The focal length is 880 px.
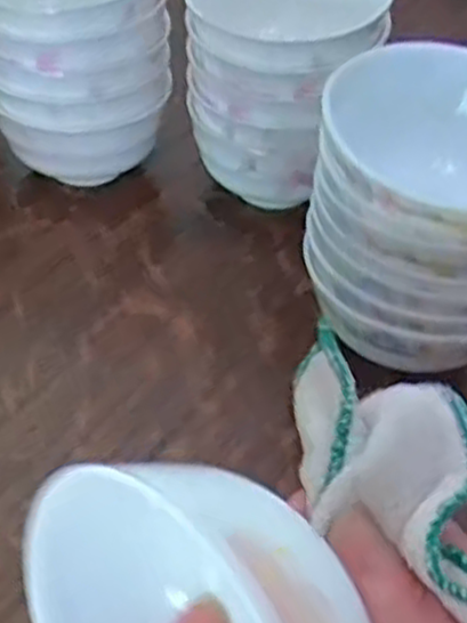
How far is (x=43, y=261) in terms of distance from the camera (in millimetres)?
482

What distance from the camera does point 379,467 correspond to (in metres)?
0.240

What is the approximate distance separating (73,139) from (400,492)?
31.7 centimetres

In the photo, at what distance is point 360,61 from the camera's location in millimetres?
384

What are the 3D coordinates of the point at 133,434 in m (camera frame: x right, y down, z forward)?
(-0.046, 0.056, 0.401)

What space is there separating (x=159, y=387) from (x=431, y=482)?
0.207 meters

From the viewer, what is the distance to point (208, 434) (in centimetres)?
40.8

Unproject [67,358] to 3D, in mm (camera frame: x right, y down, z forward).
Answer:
(-82, 24, 434)

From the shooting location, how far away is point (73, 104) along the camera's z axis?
1.547 feet

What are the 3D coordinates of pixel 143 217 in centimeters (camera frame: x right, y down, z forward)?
(-5.3, -5.5, 51.5)

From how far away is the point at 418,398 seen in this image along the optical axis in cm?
25.3

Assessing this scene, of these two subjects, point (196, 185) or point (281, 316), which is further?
point (196, 185)

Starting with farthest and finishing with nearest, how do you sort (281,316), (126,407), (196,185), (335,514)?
1. (196,185)
2. (281,316)
3. (126,407)
4. (335,514)

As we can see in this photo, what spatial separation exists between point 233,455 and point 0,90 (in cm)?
23.8

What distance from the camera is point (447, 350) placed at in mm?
389

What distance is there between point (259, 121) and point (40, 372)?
0.562 ft

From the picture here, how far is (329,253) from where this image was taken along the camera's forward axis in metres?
0.389

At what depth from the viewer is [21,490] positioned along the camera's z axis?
1.229ft

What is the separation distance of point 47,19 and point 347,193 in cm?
19.0

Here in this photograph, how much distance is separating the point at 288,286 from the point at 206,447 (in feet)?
0.375

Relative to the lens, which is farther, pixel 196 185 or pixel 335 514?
pixel 196 185

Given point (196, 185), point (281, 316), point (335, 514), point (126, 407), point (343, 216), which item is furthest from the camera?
point (196, 185)
